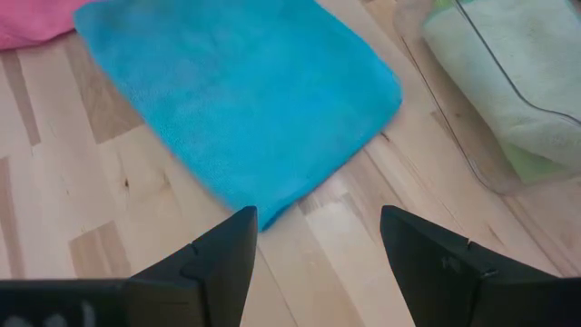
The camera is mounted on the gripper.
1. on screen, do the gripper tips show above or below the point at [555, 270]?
Above
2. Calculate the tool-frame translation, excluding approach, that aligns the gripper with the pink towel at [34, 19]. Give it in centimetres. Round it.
Left: 28 centimetres and up: 9 centimetres
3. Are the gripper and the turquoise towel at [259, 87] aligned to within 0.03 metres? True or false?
False
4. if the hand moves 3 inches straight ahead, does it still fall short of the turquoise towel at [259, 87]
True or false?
True
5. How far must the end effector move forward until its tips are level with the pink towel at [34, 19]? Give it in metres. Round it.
~0.24 metres
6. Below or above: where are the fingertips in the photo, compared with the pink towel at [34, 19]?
Below
